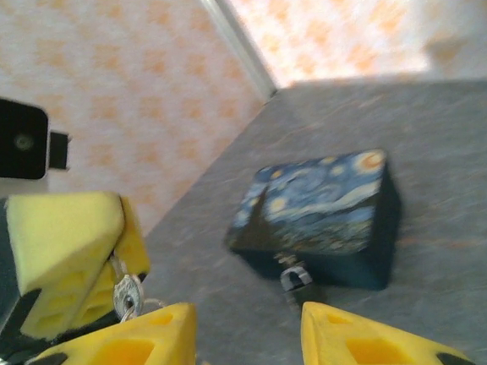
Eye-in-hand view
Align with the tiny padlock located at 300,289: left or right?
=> Right
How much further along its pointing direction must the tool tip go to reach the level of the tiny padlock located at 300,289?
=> 19.7 cm
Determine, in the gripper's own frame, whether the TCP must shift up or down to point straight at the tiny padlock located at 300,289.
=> Down
